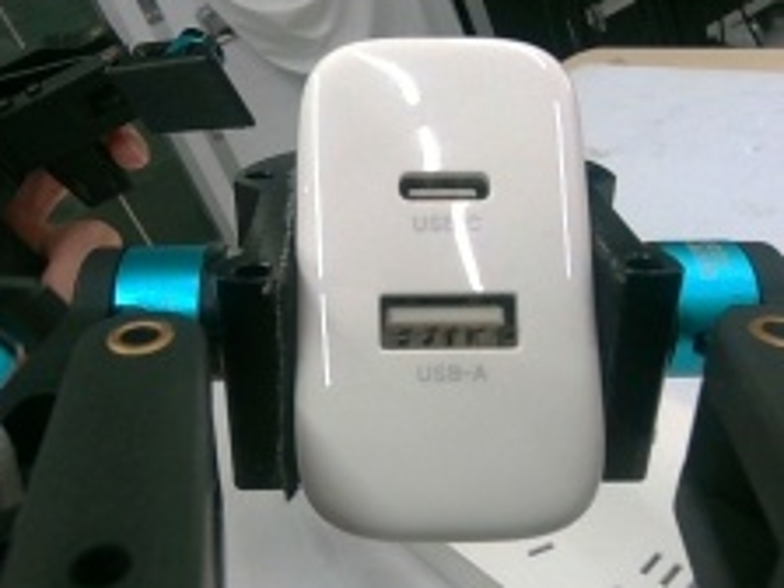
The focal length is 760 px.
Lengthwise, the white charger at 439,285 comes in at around 0.06 meters.
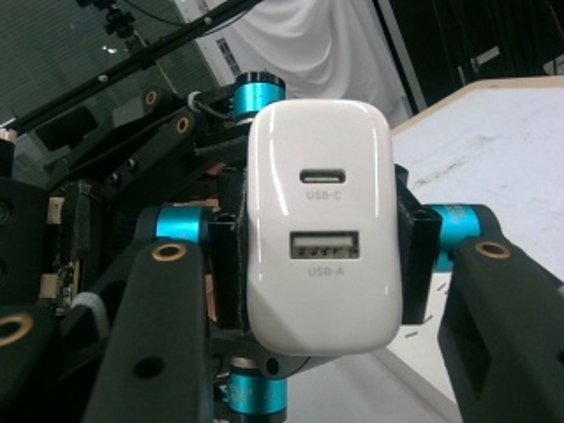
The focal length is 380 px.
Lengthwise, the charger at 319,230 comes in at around 0.06 meters.
